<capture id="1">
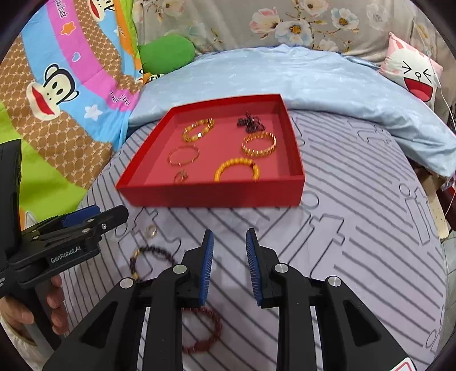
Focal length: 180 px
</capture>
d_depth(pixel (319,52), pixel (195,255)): 556 mm.
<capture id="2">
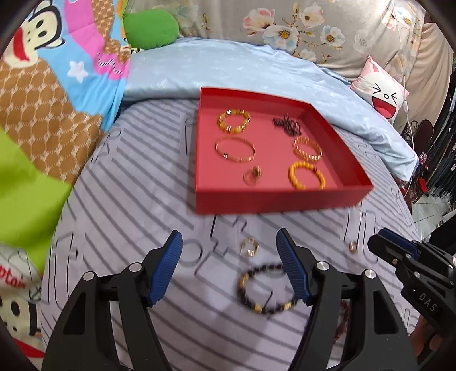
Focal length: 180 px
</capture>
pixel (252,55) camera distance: 650 mm.
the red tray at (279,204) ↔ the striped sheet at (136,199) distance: 160 mm.
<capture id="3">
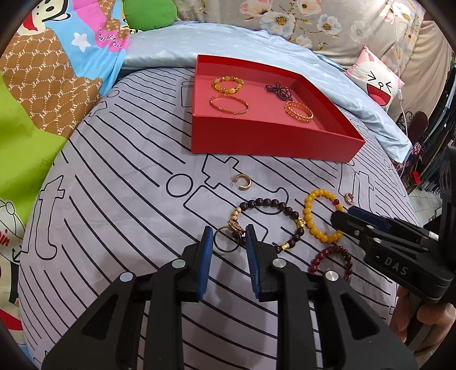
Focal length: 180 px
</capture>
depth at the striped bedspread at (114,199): 136 mm.
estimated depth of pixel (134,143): 177 mm.
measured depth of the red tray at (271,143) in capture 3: 181 mm.
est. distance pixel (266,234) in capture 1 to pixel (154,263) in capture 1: 135 mm.
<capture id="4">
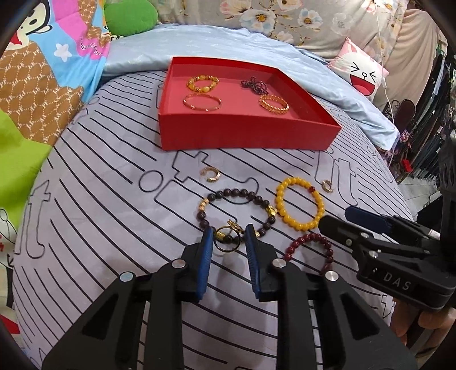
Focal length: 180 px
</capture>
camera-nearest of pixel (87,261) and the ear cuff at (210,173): Pixel (87,261).
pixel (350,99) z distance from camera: 421 mm.
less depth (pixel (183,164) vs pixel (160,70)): Pixel (183,164).
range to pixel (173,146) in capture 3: 185 mm.
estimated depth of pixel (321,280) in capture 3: 63 mm.
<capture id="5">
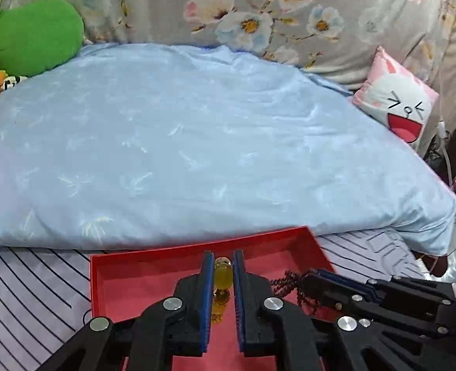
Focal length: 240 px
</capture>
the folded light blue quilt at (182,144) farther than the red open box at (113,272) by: 151 mm.
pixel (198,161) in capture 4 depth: 186 mm.
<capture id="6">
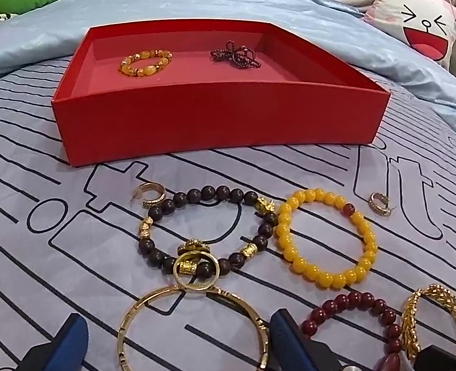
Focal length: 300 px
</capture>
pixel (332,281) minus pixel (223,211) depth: -28 mm.
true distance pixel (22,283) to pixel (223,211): 111 mm.
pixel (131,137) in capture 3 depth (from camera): 181 mm.
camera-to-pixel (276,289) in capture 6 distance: 129 mm.
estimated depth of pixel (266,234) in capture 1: 185 mm.
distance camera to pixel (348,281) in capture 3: 129 mm.
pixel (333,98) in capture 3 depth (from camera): 373 mm.
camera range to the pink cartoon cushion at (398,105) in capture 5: 776 mm.
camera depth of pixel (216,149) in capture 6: 199 mm.
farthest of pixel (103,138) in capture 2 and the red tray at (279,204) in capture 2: Pixel (103,138) in capture 2.
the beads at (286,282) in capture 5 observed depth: 178 mm.
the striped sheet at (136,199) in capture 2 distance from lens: 183 mm.
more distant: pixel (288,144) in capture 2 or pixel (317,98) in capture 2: Pixel (317,98) in capture 2.
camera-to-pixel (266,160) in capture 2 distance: 255 mm.
